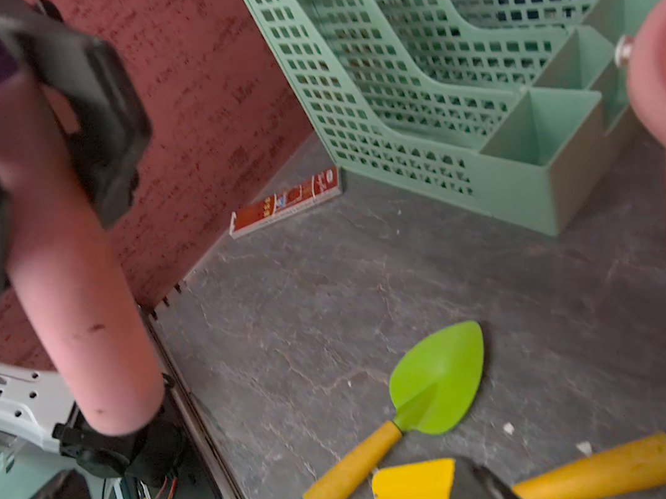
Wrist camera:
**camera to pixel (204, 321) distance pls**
It's roughly 58.6 centimeters from the lens.

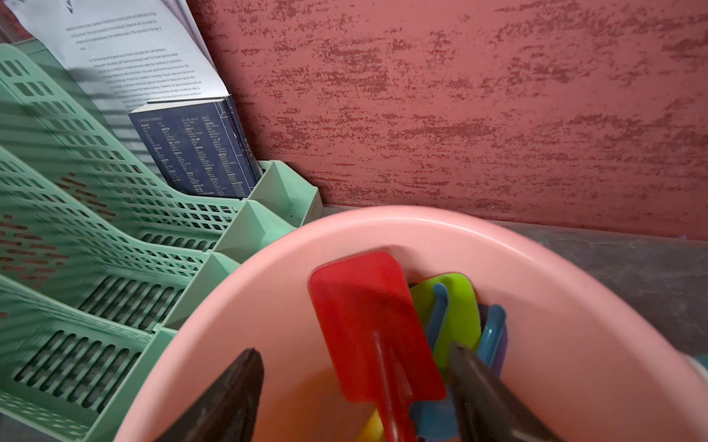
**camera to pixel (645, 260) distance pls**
It's roughly 30.4 centimeters from the lens.

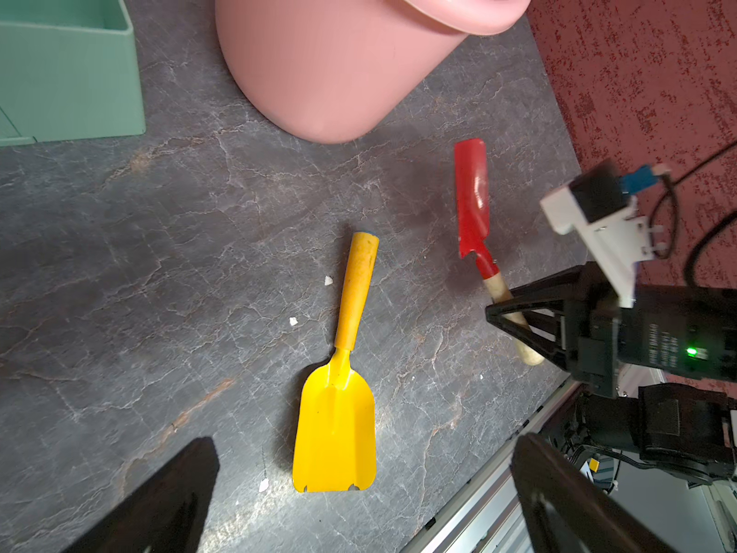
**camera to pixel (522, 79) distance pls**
It's roughly 56.6 centimeters from the lens.

